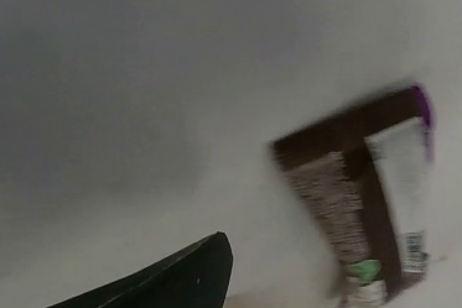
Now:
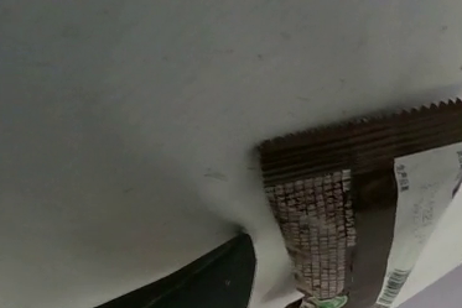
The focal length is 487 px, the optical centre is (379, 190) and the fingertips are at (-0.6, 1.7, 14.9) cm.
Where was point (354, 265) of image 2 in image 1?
[368, 227]
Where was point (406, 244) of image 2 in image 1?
[405, 206]
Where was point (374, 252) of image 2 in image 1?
[376, 213]
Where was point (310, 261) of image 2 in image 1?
[332, 228]
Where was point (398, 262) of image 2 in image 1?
[406, 225]
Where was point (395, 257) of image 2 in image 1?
[401, 220]
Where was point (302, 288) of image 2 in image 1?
[339, 258]
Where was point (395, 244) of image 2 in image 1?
[395, 207]
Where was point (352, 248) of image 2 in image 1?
[359, 211]
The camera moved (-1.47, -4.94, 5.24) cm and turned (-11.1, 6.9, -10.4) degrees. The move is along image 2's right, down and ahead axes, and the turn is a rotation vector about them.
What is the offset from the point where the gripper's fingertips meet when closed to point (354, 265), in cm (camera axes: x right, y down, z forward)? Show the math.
In image 1: (368, 227)
Lens distortion: small
With the camera's turn undone = (368, 227) rotated by (11.1, -6.9, 10.4) degrees = (311, 125)
Parallax in y = 125 - 265 = -140 px
Pixels from centre = 125 - 190 = -65 px
Depth = (focal length * move down - pixels from centre * move ahead) / parallax = (487 * (-4.94) - (-65) * 5.24) / (-140) = (-2405.78 - (-340.6)) / (-140) = -2065.18 / (-140) = 14.8 cm
Right of the camera = (x - centre x) * depth / focal length = (354 - 379) * 14.8 / 487 = -0.8 cm
Down from the camera = (y - centre y) * depth / focal length = (265 - 190) * 14.8 / 487 = 2.3 cm
Offset = (right, down, depth) - fingertips = (-0.8, 2.3, 14.8) - (-0.6, 1.7, 14.9) = (-0.2, 0.6, -0.1) cm
Would closing now pinch that exact spot? yes
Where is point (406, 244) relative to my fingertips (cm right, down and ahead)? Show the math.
In image 1: (405, 206)
Lens distortion: small
With the camera's turn undone = (405, 206) rotated by (11.1, -6.9, 10.4) degrees = (352, 110)
Parallax in y = 110 - 244 = -134 px
Pixels from centre = 110 - 190 = -80 px
Depth = (focal length * move down - pixels from centre * move ahead) / parallax = (487 * (-4.94) - (-80) * 5.24) / (-134) = (-2405.78 - (-419.2)) / (-134) = -1986.58 / (-134) = 14.8 cm
Right of the camera = (x - centre x) * depth / focal length = (406 - 379) * 14.8 / 487 = 0.8 cm
Down from the camera = (y - centre y) * depth / focal length = (244 - 190) * 14.8 / 487 = 1.6 cm
Offset = (right, down, depth) - fingertips = (0.8, 1.6, 14.8) - (-0.6, 1.7, 14.9) = (1.4, -0.1, -0.1) cm
Would closing now pinch that exact spot? yes
